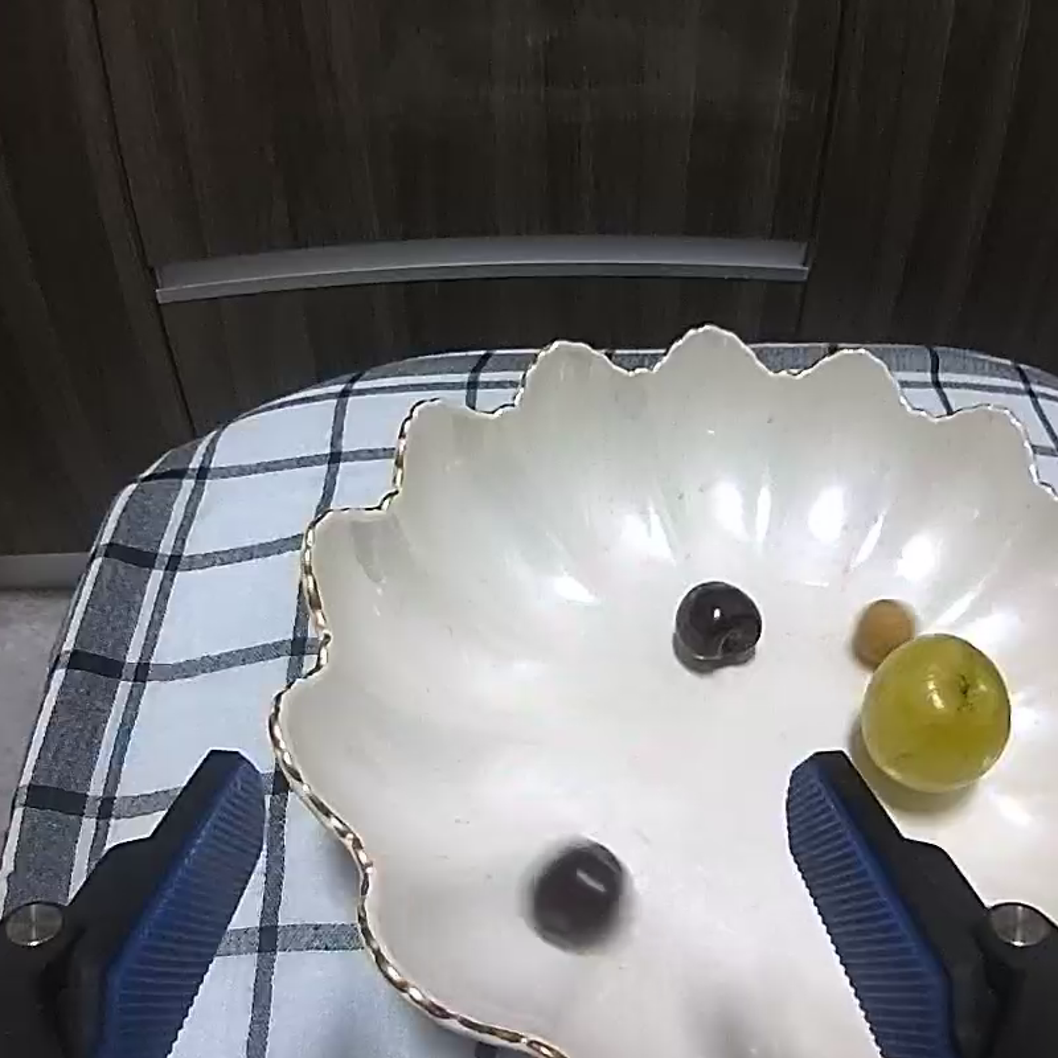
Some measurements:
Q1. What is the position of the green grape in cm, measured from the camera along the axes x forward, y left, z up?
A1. (20.8, -11.7, -4.9)

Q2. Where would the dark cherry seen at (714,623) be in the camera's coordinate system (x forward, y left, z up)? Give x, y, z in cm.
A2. (26.1, -6.3, -2.5)

